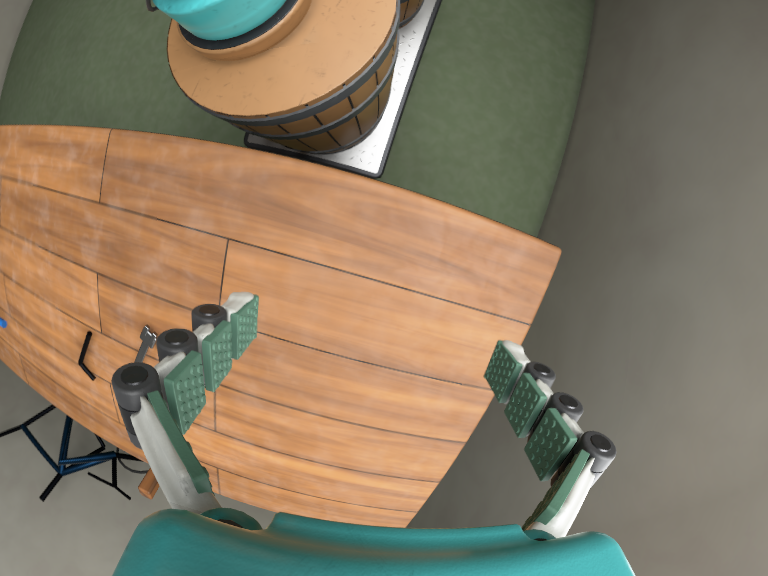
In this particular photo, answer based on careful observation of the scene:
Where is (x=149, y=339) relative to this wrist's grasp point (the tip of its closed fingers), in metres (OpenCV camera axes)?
(-0.379, 0.059, 0.265)

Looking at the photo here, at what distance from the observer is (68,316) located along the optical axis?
404mm

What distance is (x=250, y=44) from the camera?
11.53 inches

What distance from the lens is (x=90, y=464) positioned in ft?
3.33

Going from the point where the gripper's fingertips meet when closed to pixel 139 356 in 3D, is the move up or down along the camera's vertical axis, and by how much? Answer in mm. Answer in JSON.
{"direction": "down", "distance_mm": 94}

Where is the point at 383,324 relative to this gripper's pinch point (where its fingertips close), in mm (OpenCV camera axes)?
(2, 24, 271)

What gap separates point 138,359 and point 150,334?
0.07 metres

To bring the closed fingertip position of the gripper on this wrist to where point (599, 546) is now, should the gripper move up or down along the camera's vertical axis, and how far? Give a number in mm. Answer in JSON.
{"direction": "down", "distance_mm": 20}

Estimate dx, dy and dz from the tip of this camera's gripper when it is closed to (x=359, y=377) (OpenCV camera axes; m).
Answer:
(-0.033, 0.105, 0.298)

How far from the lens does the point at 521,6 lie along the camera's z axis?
2.780 feet

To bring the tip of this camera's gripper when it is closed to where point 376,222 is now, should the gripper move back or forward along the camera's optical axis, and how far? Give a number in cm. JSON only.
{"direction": "forward", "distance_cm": 22.8}

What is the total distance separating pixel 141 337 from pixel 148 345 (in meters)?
0.02

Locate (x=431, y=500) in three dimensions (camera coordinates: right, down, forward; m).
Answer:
(0.238, 1.067, 1.330)

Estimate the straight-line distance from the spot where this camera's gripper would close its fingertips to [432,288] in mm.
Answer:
266

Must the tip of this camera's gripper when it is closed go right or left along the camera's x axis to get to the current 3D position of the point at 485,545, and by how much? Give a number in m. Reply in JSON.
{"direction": "right", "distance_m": 0.019}

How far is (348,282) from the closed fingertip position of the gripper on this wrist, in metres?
0.26

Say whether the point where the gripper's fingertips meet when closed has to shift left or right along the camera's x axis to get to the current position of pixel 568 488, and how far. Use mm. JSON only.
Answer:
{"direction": "right", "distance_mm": 52}

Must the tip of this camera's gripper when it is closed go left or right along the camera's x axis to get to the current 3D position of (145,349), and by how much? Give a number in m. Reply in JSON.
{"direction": "left", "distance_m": 0.399}

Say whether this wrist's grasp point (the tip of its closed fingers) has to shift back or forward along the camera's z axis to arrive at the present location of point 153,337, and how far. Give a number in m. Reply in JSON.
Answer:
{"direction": "forward", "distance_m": 0.263}
